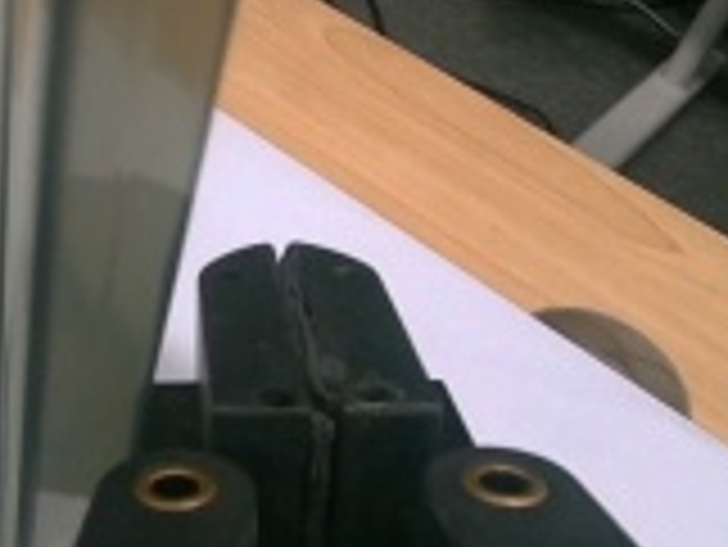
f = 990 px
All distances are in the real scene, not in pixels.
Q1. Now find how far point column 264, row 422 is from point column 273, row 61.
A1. about 26.9 cm

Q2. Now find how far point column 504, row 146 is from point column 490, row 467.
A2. about 26.6 cm

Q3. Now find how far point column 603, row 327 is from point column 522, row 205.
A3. about 4.8 cm

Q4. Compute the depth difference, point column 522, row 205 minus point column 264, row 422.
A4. about 23.7 cm

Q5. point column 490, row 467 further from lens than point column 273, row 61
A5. no

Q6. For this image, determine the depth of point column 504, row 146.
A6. about 33.2 cm

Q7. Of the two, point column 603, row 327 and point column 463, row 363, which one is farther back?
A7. point column 603, row 327

